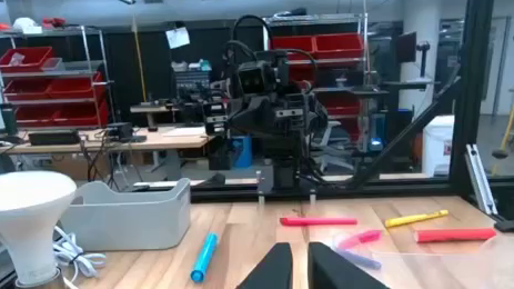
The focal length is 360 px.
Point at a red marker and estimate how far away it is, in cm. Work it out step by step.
Position in the image: (436, 235)
Edge pixels: (415, 236), (495, 232)
Apparent span = √((495 - 415)² + (236 - 232)²) = 80 px
Actual span ≈ 12.9 cm
Distance = focal length × actual span / apparent span = 360 × 12.9 / 80 = 58.0 cm
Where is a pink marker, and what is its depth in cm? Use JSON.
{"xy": [291, 221], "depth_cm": 63.5}
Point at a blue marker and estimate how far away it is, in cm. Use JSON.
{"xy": [212, 239], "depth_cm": 55.3}
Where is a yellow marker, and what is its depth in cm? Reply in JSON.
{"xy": [392, 222], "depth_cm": 61.4}
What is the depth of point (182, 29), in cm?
459.9
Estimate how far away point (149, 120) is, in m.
4.486
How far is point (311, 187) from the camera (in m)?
0.772
